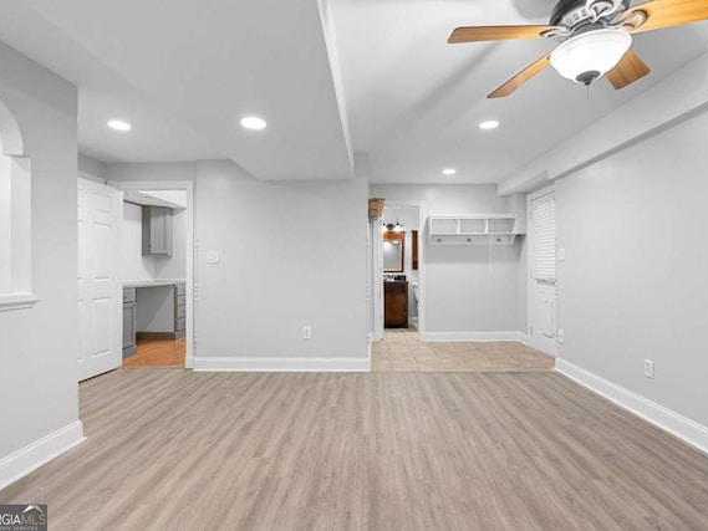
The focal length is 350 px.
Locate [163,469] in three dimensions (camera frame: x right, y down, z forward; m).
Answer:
(-1.08, 1.16, 2.03)

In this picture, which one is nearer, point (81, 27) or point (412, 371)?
point (81, 27)

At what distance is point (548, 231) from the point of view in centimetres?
459

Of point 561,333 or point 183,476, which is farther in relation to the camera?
point 561,333

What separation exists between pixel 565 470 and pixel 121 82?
3.66 m

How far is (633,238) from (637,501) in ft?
6.43

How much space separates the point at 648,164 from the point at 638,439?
2.00m

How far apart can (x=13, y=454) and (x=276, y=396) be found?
5.49 ft

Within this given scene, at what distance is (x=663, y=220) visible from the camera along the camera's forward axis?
2470 millimetres

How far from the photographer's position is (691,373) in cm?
226

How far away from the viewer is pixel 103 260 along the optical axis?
12.7ft

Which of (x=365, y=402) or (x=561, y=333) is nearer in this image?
(x=365, y=402)

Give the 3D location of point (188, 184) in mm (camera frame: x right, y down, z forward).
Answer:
(-1884, -924, 4073)

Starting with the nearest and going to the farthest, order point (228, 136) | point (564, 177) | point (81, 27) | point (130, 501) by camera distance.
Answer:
point (81, 27), point (130, 501), point (228, 136), point (564, 177)

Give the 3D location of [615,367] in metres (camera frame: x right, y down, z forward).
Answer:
(2.26, 0.88, 2.95)

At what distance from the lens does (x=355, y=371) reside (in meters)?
3.87

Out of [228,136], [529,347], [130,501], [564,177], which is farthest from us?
[529,347]

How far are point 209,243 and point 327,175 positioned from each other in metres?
1.56

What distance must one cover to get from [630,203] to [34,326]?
4.24 m

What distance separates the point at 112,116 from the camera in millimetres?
2929

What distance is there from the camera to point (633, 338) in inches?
108

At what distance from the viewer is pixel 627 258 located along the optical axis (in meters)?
2.81

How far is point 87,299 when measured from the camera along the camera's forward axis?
12.0ft
